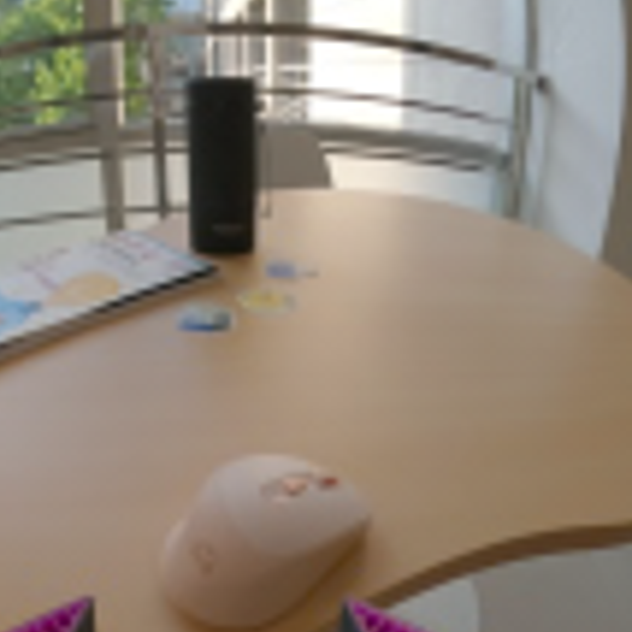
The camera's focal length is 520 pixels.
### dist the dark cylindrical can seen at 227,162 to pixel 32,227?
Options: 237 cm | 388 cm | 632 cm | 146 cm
146 cm

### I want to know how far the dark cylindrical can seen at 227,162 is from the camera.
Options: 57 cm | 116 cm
57 cm

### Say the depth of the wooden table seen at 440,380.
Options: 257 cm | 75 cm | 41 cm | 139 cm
41 cm

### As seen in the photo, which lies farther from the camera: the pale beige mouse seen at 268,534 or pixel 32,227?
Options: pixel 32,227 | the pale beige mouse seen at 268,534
pixel 32,227

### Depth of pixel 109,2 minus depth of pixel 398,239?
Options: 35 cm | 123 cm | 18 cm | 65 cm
65 cm

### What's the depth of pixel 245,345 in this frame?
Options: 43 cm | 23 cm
43 cm

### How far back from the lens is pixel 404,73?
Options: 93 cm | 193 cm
193 cm

